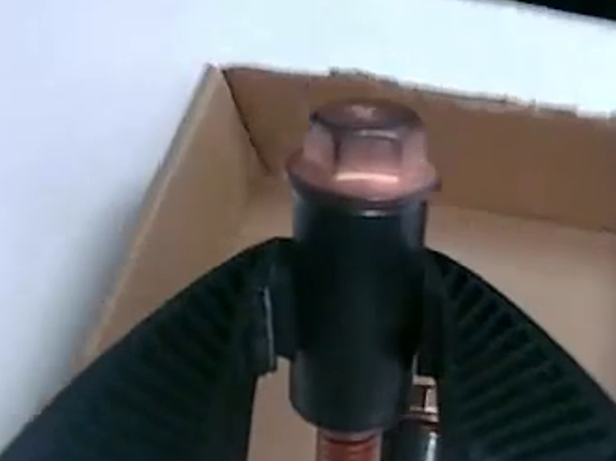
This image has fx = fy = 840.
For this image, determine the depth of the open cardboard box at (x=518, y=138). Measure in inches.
8.6 inches.
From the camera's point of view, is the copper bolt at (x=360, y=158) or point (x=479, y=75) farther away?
Point (x=479, y=75).
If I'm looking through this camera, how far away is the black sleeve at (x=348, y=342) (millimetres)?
120 millimetres.
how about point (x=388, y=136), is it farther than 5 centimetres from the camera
Yep.
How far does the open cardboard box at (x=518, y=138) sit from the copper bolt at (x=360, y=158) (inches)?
4.7 inches.
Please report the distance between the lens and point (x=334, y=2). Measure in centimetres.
29.2 centimetres.
